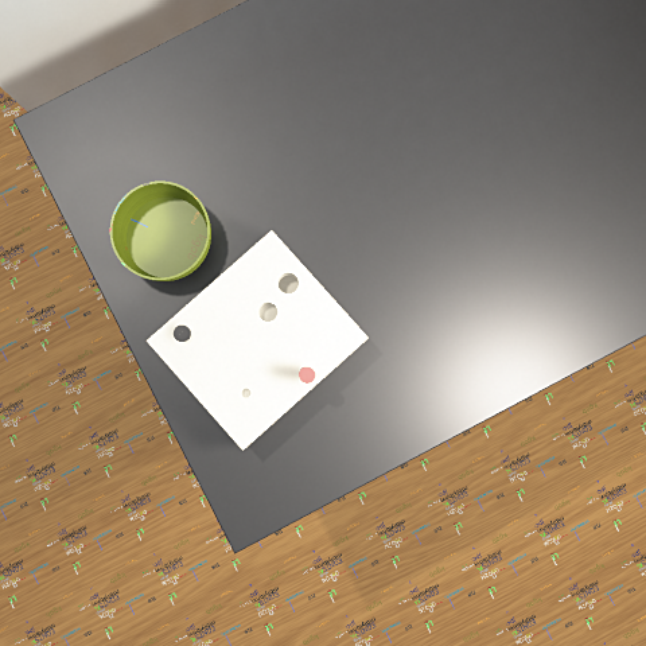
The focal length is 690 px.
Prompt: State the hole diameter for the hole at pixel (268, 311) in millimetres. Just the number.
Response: 24

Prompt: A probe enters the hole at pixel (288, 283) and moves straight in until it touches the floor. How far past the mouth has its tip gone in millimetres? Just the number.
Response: 30

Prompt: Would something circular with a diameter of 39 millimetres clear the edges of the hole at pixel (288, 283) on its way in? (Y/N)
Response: N

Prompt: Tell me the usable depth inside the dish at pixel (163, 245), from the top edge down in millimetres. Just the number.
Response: 50

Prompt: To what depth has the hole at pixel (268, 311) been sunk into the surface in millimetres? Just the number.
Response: 18

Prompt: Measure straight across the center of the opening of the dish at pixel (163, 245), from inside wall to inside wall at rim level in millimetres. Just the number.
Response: 120

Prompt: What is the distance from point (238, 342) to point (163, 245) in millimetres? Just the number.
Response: 177

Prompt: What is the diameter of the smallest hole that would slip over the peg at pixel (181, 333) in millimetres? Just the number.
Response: 21

